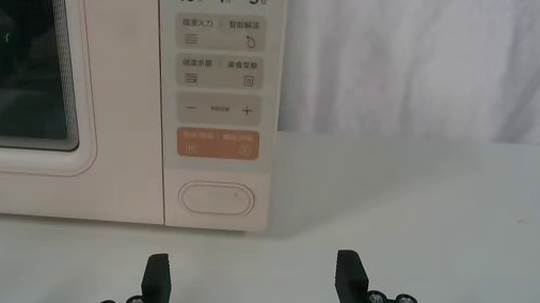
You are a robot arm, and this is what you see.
What is the real-world size of the button at [213, 197] at its longest? Answer in cm.
roughly 6 cm
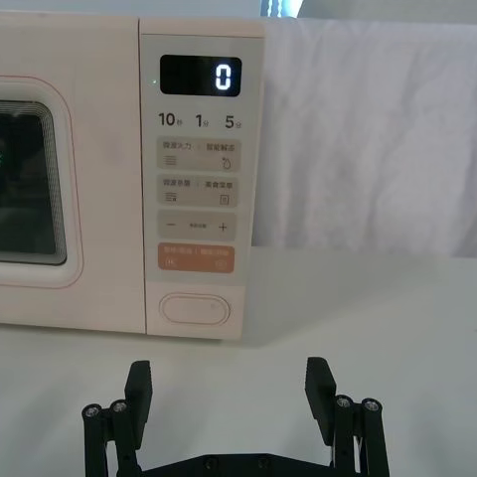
What is the real-world size of the display at [185, 75] at its longest? Answer in cm.
roughly 5 cm
